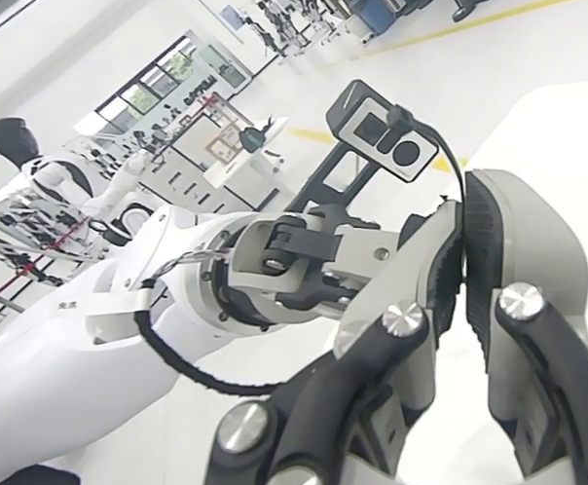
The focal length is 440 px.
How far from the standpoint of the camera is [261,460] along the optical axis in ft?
0.252

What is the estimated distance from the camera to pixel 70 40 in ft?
20.258

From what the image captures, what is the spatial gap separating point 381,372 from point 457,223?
0.163ft

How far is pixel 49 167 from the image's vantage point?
2.832 m

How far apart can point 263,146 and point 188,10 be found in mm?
4740

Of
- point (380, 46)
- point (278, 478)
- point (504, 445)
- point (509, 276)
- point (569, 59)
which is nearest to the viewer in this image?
point (278, 478)

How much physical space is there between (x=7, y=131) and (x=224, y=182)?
3.298 feet

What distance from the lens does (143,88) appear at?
627.5cm

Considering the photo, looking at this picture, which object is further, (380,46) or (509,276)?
(380,46)

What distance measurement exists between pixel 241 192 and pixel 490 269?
366.6 cm

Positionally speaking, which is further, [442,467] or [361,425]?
[442,467]

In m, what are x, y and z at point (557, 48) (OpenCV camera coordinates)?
(1.412, -1.088, 2.008)

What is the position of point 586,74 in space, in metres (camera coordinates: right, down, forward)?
(1.339, -0.797, 1.672)

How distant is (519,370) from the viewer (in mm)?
79

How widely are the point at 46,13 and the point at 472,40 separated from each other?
5.126 meters

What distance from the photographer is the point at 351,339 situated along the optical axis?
3.59 inches

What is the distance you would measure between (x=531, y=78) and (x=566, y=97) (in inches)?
72.21

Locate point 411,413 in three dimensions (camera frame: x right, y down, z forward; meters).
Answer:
(0.024, 0.036, 0.092)

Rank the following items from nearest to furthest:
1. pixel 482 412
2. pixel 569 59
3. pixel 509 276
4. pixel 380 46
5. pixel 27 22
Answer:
pixel 509 276, pixel 482 412, pixel 569 59, pixel 380 46, pixel 27 22

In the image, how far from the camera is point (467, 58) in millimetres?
2864

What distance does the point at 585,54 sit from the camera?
5.820 feet

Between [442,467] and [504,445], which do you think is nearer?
[504,445]

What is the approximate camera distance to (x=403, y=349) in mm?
84
